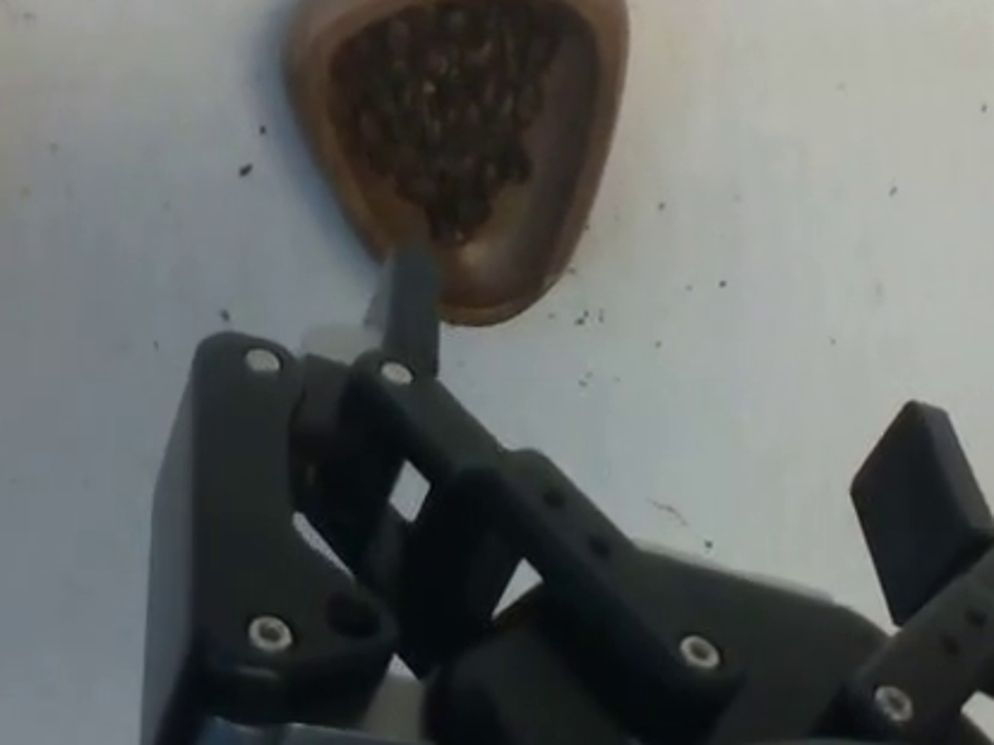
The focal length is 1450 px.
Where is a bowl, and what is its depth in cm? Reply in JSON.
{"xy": [512, 260], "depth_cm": 36.2}
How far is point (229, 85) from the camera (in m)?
0.337
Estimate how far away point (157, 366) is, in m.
0.385
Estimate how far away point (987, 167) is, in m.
0.376
